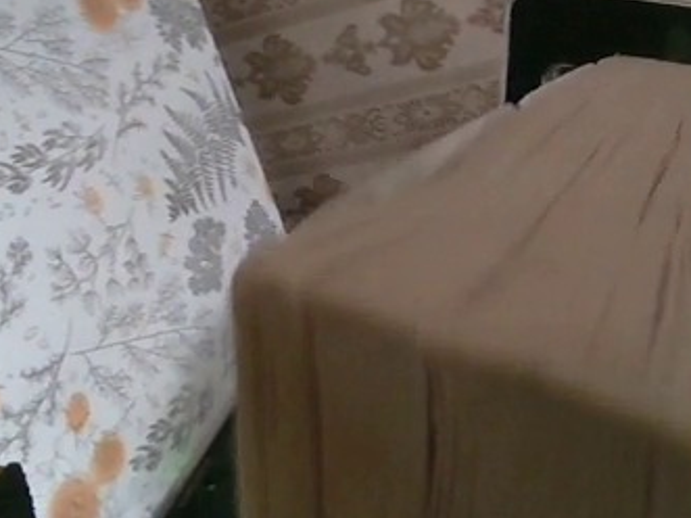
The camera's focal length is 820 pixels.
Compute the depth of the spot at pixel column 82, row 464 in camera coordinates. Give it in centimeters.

48.1 centimeters.

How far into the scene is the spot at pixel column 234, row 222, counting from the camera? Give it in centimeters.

67.5 centimeters.

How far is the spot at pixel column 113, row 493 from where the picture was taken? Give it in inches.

19.8 inches.

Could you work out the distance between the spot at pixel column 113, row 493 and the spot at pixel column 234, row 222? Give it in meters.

0.250 meters.

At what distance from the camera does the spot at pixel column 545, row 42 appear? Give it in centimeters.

15.1 centimeters.

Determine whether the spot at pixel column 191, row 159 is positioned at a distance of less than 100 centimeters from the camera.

Yep.

